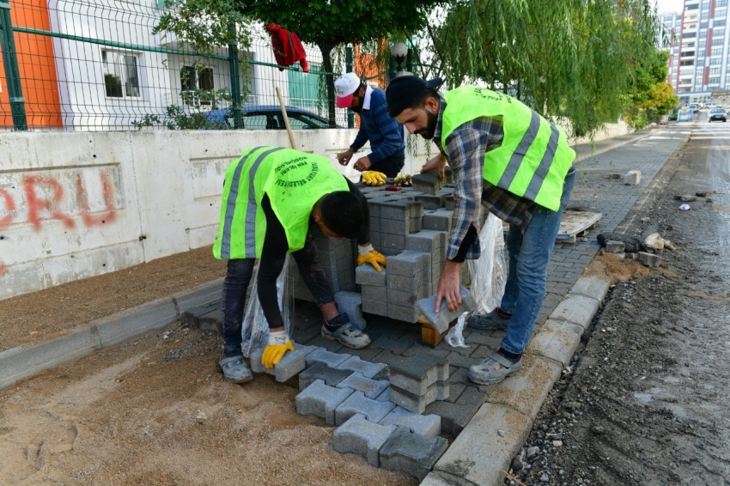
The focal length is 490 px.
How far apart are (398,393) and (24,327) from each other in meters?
2.90

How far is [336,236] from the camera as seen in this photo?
2.71m

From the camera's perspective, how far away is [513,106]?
2.66 meters

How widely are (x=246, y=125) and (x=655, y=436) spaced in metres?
5.51

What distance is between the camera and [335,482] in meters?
2.20

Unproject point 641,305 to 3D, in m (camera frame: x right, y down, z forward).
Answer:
(2.40, 0.54, 4.27)

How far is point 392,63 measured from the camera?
8523mm

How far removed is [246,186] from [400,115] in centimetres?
105

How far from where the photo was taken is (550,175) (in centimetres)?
275

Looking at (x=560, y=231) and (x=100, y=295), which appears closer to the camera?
(x=100, y=295)

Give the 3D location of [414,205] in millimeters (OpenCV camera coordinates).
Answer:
(342, -259, 3420)

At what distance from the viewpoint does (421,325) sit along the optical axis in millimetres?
3480

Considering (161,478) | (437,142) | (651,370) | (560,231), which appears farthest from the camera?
(560,231)

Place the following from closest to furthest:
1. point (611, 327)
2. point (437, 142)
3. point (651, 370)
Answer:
point (437, 142) → point (651, 370) → point (611, 327)

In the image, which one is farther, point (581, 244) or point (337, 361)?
point (581, 244)

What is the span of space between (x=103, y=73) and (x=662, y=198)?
32.1 feet

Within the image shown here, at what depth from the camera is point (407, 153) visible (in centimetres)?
940

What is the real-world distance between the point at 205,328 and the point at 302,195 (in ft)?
5.48

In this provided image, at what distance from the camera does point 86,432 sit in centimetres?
261

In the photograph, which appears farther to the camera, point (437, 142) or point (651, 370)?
point (651, 370)

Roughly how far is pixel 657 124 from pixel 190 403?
204 ft

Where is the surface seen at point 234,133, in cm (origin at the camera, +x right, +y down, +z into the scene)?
(-158, -133, 599)

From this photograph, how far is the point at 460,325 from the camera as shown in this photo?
3486mm
